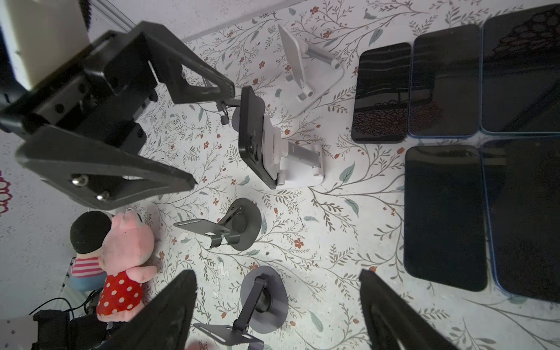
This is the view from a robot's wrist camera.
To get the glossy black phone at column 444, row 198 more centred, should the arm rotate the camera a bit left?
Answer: no
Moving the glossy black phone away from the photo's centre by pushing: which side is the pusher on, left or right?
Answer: left
